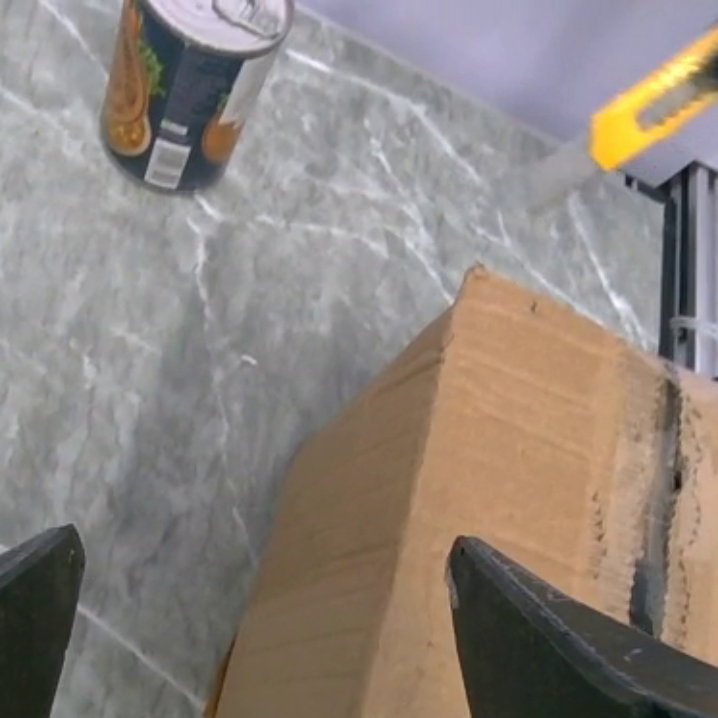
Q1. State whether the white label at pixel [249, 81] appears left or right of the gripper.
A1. left

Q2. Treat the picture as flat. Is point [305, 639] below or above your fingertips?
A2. below

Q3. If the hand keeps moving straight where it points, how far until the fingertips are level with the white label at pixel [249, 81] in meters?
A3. 0.276

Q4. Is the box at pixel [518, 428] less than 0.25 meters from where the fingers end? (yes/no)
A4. yes

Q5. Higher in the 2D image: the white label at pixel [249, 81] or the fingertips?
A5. the white label at pixel [249, 81]

